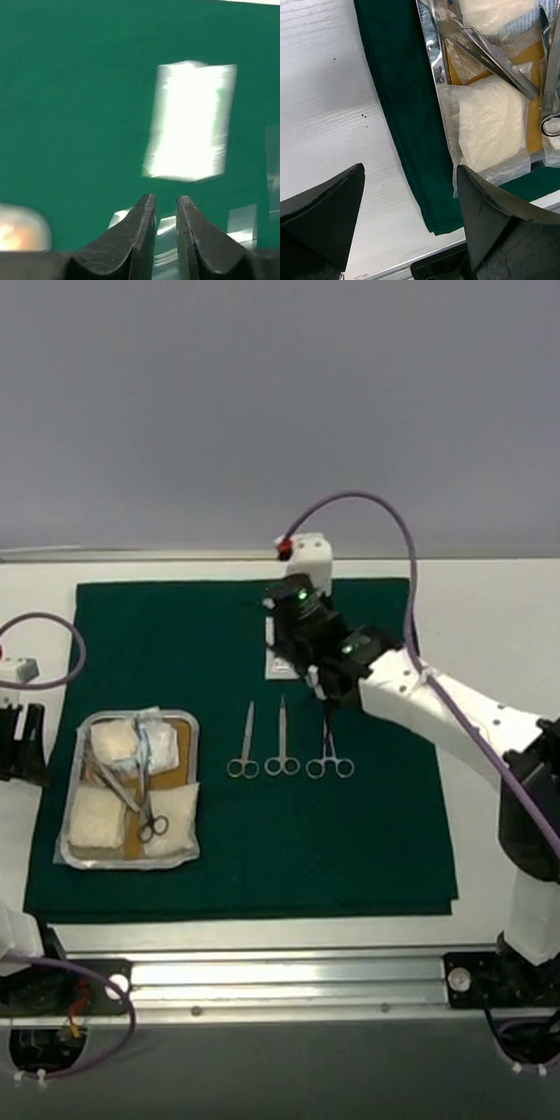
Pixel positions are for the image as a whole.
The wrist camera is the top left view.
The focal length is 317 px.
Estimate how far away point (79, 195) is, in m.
0.337
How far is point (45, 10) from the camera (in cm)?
39.1
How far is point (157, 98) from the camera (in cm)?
35.6
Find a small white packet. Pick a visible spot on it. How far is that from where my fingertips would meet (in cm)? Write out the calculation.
Where the fingertips would meet: at (159, 197), depth ≈ 14.9 cm
Small white packet: at (188, 119), depth ≈ 34.8 cm
Forward = object depth − fingertip depth = 34.8 − 14.9 = 19.9 cm
Right of the fingertips ≈ 2.7 cm
Down from the fingertips ≈ -6.1 cm
Distance = √(forward² + right² + down²) = √(19.9² + 2.7² + (-6.1)²) = 21.0 cm
